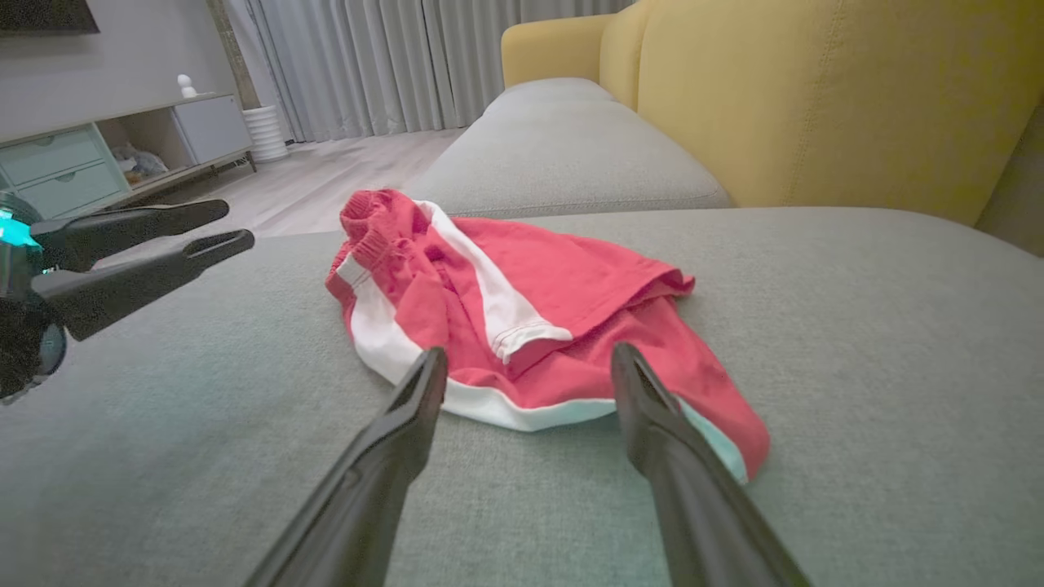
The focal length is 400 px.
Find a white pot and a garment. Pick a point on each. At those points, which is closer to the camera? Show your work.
White pot: pixel (263, 119), depth ≈ 285.3 cm
Garment: pixel (498, 290), depth ≈ 24.3 cm
Compare the depths: 24.3 < 285.3
Closer to the camera: garment
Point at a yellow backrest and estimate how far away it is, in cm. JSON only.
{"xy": [842, 103], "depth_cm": 46.9}
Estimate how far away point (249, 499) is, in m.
0.185
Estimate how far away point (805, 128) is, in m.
0.502
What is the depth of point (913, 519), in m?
0.152
